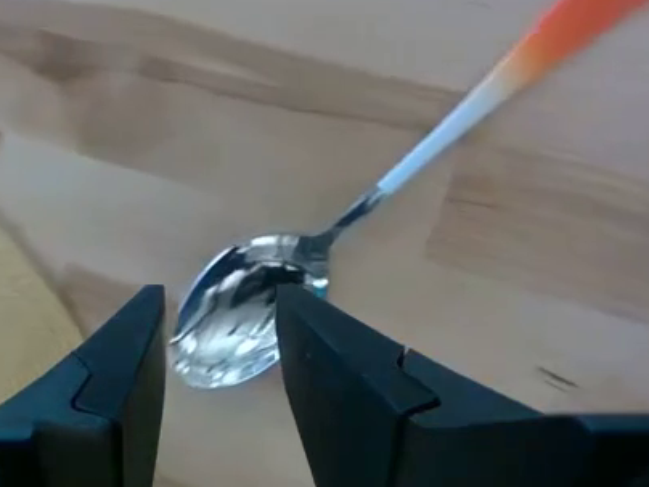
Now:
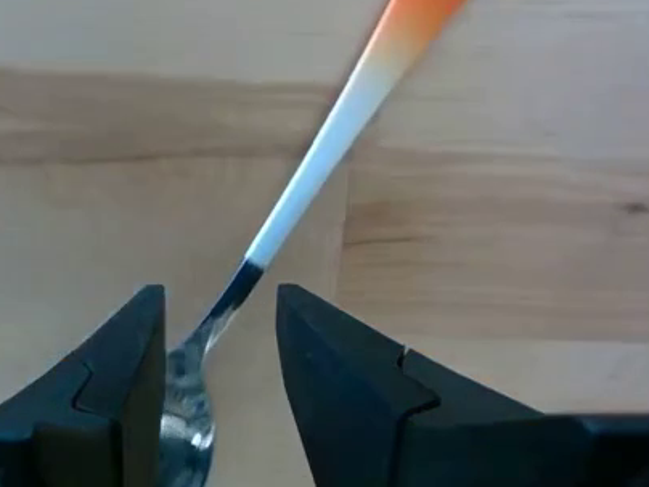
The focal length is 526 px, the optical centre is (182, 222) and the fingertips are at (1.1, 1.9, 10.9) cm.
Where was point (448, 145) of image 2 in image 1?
[541, 149]
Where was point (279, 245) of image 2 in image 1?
[398, 185]
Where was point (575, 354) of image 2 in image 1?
[610, 326]
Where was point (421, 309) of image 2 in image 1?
[492, 260]
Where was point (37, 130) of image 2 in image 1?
[268, 84]
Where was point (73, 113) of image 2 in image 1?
[291, 77]
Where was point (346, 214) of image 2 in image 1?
[452, 179]
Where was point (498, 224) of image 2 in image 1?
[568, 213]
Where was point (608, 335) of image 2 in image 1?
[641, 317]
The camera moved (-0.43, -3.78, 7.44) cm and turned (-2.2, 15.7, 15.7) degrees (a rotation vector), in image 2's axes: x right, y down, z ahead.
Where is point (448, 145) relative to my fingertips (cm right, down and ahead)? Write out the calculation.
Match in image 1: (541, 149)
Lens distortion: small
With the camera's turn undone = (541, 149) rotated by (2.2, -15.7, -15.7) degrees = (332, 73)
Parallax in x = 332 - 448 = -116 px
Pixels from centre = 332 - 182 = 150 px
Depth = (focal length * move right - pixels from centre * move ahead) / parallax = (526 * (-0.43) - 150 * 7.44) / (-116) = (-226.18 - 1116) / (-116) = -1342.18 / (-116) = 11.6 cm
Right of the camera = (x - centre x) * depth / focal length = (448 - 182) * 11.6 / 526 = 5.9 cm
Down from the camera = (y - centre y) * depth / focal length = (145 - 222) * 11.6 / 526 = -1.7 cm
From the fingertips = (right, down, depth) - fingertips = (5.9, -1.7, 11.6) - (1.1, 1.9, 10.9) = (4.8, -3.6, 0.7) cm
If I closed now, would that point be between the fingertips? no
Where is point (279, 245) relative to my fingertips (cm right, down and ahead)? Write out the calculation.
Match in image 1: (398, 185)
Lens distortion: small
With the camera's turn undone = (398, 185) rotated by (2.2, -15.7, -15.7) degrees = (226, 133)
Parallax in y = 133 - 245 = -112 px
Pixels from centre = 133 - 222 = -89 px
Depth = (focal length * move down - pixels from centre * move ahead) / parallax = (526 * (-3.78) - (-89) * 7.44) / (-112) = (-1988.28 - (-662.16)) / (-112) = -1326.12 / (-112) = 11.8 cm
Right of the camera = (x - centre x) * depth / focal length = (279 - 182) * 11.8 / 526 = 2.2 cm
Down from the camera = (y - centre y) * depth / focal length = (245 - 222) * 11.8 / 526 = 0.5 cm
From the fingertips = (right, down, depth) - fingertips = (2.2, 0.5, 11.8) - (1.1, 1.9, 10.9) = (1.1, -1.4, 0.9) cm
If I closed now, would that point be between the fingertips? maybe
